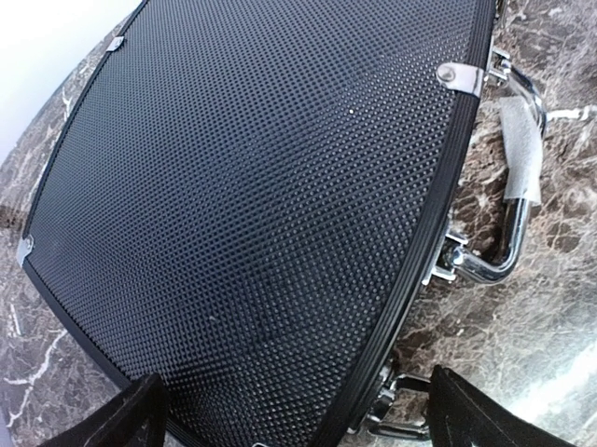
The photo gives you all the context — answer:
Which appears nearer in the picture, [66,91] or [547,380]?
[547,380]

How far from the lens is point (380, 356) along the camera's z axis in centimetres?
7.6

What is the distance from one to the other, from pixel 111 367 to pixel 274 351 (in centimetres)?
7.2

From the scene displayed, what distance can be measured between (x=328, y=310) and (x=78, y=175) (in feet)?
0.454

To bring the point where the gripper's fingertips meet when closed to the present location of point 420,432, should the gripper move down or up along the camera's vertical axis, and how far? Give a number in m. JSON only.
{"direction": "down", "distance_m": 0.041}

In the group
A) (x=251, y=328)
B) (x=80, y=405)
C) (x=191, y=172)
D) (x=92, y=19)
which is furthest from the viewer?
(x=92, y=19)

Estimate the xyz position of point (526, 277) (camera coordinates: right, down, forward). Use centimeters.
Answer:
(10.7, 2.4, 11.6)

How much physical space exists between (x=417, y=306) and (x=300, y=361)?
72mm

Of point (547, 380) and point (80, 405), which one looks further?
point (80, 405)

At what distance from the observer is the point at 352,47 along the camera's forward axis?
9.9 cm

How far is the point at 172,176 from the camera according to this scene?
0.371ft

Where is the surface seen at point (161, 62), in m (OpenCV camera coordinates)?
(-0.062, -0.079, 0.133)

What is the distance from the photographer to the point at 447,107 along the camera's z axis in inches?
3.28

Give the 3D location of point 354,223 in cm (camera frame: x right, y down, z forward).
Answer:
(1.8, 0.0, 8.7)

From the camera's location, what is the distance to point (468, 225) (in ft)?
0.429

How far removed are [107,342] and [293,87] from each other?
0.121 metres

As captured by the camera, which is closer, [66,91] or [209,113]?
[209,113]

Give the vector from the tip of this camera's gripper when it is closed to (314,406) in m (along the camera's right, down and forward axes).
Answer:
(0.004, -0.004, -0.014)

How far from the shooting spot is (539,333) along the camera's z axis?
0.108 m

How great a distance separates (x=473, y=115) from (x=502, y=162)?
0.229ft

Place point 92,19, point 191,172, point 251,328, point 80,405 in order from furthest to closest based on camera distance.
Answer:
point 92,19 > point 80,405 > point 191,172 > point 251,328

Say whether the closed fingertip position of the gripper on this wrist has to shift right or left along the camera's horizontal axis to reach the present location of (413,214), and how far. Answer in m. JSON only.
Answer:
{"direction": "right", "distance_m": 0.030}

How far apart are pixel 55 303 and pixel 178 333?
8.3 centimetres

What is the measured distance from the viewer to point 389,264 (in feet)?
0.265

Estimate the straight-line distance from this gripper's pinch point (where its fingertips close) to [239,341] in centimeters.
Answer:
2.6

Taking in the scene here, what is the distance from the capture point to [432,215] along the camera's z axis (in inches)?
3.11

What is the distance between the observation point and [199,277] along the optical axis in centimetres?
10.0
